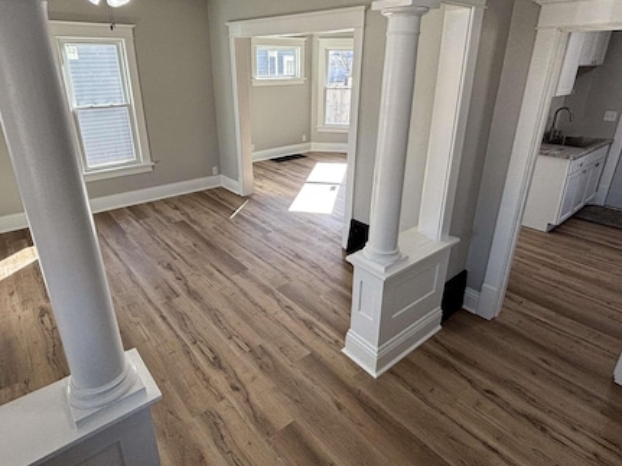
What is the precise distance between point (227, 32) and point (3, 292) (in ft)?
11.7

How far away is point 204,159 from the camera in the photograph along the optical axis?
17.2 ft

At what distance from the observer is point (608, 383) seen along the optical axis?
7.85ft

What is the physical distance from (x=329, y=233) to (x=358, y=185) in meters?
0.91

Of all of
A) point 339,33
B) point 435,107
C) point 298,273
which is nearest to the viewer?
point 435,107

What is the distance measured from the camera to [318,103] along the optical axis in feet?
23.4

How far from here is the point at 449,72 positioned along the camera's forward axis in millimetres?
2111

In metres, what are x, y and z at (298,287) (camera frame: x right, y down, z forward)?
(-0.12, 0.45, 3.20)

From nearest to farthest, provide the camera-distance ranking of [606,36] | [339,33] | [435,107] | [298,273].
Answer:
[435,107]
[298,273]
[606,36]
[339,33]

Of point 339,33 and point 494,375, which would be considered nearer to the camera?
point 494,375

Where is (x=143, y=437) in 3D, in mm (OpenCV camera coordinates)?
(-622, 747, 1405)

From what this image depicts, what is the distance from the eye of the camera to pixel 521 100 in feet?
7.48

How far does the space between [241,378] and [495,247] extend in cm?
193

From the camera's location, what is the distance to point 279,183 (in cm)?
570

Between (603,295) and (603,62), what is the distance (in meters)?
3.11

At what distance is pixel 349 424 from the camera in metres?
2.07

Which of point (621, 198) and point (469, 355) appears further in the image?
point (621, 198)

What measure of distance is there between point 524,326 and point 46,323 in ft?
11.4

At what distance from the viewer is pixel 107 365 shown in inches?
49.0

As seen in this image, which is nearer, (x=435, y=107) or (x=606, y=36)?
(x=435, y=107)

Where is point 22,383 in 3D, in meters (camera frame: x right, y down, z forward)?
(-1.75, 0.89, 2.24)

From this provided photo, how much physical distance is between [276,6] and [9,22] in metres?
3.44

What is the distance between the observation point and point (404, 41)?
1.75 m
